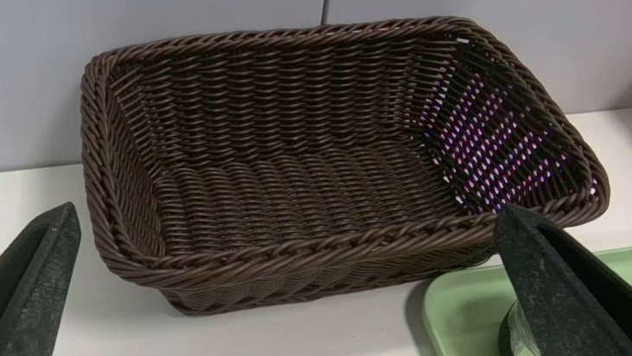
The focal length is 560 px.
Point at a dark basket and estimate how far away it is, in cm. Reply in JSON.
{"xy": [294, 248], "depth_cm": 28.5}
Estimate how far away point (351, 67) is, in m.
0.420
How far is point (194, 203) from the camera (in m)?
0.422
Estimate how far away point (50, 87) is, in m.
0.405
